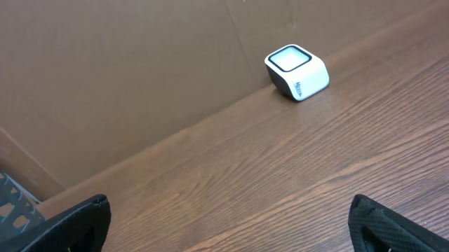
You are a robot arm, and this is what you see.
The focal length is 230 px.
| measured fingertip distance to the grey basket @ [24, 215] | 0.28 m |
